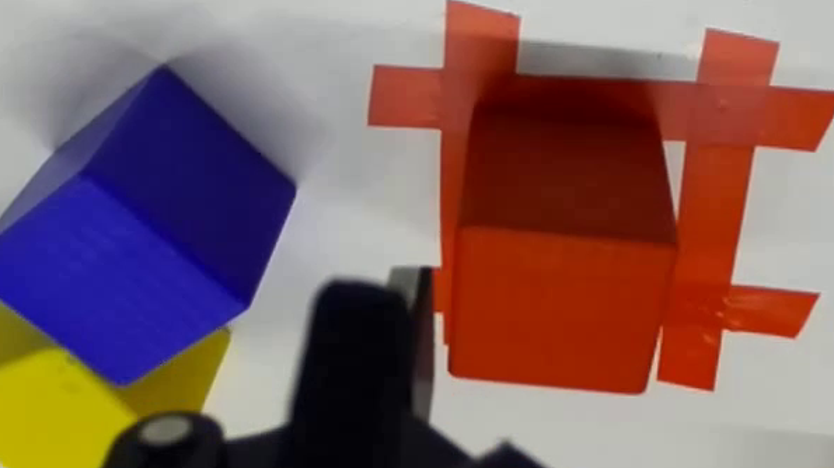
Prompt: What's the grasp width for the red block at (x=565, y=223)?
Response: 47 mm

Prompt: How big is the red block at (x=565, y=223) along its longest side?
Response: 75 mm

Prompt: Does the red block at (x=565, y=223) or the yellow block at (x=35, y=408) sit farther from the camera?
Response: The yellow block

